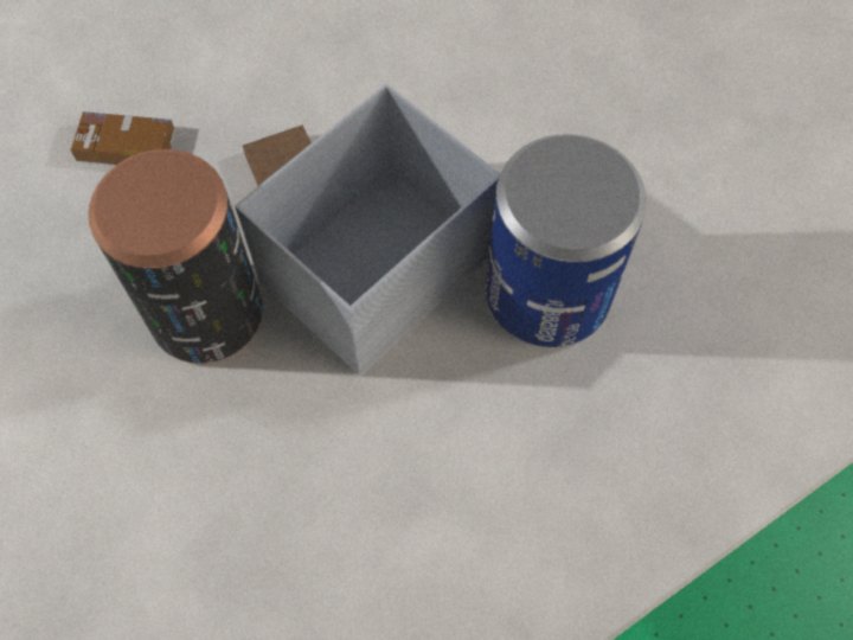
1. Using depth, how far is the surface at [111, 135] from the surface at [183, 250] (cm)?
19.8
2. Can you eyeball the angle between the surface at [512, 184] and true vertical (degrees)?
89
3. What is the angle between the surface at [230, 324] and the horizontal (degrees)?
90
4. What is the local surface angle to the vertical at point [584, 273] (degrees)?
0
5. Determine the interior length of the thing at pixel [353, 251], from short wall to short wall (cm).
10.7
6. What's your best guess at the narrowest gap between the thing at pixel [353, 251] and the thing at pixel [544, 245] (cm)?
0.4
